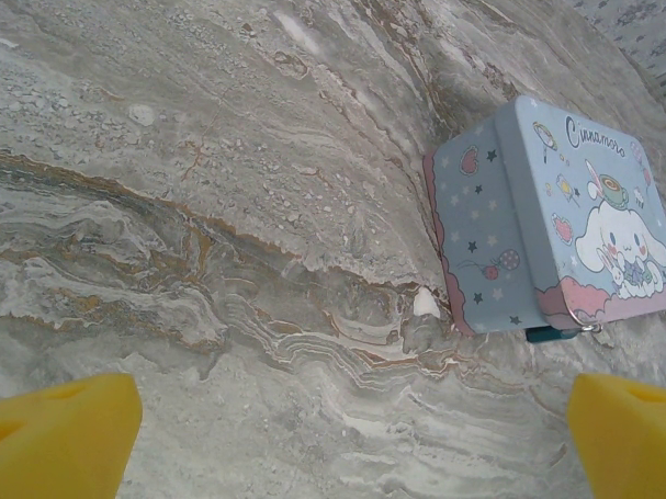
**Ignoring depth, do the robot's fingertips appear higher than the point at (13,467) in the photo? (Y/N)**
Y

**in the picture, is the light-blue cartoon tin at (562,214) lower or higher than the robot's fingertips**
higher

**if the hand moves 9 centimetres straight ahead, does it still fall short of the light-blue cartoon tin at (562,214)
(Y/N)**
Y

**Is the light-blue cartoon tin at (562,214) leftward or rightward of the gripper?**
right

